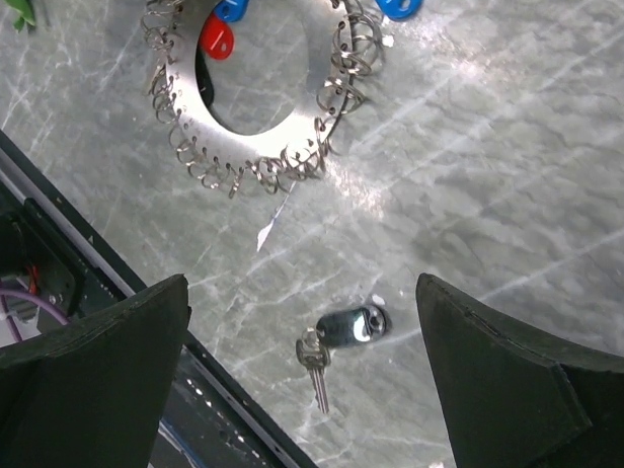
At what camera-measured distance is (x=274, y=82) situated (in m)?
0.245

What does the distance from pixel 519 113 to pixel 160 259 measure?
0.900 ft

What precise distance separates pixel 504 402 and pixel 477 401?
0.049ft

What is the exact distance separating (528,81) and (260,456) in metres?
0.307

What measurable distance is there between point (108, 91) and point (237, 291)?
196 mm

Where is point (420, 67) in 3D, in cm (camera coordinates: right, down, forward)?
(5.5, -8.5, 20.1)

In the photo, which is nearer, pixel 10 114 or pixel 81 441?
pixel 81 441

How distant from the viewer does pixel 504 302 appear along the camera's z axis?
200mm

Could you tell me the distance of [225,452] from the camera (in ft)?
1.067

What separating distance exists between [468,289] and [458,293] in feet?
0.320

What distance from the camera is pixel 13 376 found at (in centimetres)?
6.5

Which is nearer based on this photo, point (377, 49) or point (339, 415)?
point (377, 49)

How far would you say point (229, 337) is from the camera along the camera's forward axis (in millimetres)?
302

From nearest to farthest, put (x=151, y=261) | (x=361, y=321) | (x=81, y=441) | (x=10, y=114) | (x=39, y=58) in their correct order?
(x=81, y=441) → (x=361, y=321) → (x=151, y=261) → (x=39, y=58) → (x=10, y=114)

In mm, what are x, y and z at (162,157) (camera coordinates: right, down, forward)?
(-114, -59, 305)

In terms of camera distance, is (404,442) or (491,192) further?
(404,442)

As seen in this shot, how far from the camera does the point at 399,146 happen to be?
21.3 centimetres

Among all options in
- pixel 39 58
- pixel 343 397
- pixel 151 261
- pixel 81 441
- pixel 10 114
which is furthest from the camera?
pixel 10 114

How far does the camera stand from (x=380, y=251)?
9.04 inches

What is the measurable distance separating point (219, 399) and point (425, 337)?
237mm

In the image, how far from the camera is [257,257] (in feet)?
0.902

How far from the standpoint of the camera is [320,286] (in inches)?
9.98

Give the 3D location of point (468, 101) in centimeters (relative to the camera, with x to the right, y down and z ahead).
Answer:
(7.6, -6.5, 19.3)
